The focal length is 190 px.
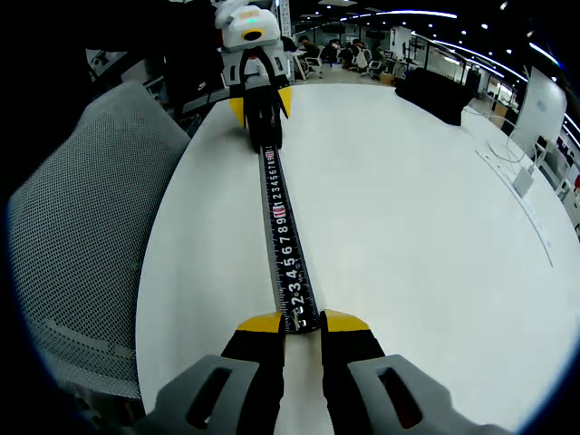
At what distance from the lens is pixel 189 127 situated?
3.891 feet

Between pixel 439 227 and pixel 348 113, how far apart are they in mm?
280

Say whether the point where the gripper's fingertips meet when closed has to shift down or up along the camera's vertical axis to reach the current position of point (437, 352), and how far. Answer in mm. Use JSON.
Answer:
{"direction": "down", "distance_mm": 35}

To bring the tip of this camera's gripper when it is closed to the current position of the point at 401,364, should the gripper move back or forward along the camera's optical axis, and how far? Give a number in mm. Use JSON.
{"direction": "back", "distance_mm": 79}

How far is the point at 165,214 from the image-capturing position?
0.198 meters

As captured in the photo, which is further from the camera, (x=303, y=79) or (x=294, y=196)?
(x=303, y=79)

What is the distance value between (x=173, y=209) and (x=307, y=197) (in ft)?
0.535

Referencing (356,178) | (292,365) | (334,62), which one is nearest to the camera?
(292,365)

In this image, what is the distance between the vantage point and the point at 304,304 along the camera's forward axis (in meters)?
0.122

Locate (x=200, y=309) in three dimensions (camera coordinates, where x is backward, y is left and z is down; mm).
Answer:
(-129, 78, 69)

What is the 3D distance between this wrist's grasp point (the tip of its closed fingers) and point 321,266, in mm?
38

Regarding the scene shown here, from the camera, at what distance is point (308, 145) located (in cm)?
25.4

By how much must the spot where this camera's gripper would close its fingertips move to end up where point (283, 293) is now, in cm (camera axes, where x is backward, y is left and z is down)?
(-0.3, 1.4, -1.3)

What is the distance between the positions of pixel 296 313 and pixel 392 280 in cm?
7.8

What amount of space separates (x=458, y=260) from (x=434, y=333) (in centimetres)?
7.5

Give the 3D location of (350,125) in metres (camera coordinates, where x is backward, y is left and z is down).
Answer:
(-0.291, -0.089, -0.167)

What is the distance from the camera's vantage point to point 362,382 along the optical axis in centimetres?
4.3

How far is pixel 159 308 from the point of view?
0.128m

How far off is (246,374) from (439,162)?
0.324 meters

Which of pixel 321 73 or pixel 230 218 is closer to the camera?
pixel 230 218

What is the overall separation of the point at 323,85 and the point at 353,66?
15.437ft

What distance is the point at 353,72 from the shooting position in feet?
11.699

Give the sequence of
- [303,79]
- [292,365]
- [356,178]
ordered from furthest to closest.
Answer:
1. [303,79]
2. [356,178]
3. [292,365]

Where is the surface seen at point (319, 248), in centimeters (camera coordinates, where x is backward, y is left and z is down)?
(-15.6, -1.7, 2.1)

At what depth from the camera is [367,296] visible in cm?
12.8

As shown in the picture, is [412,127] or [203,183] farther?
[412,127]

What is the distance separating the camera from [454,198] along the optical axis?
0.179m
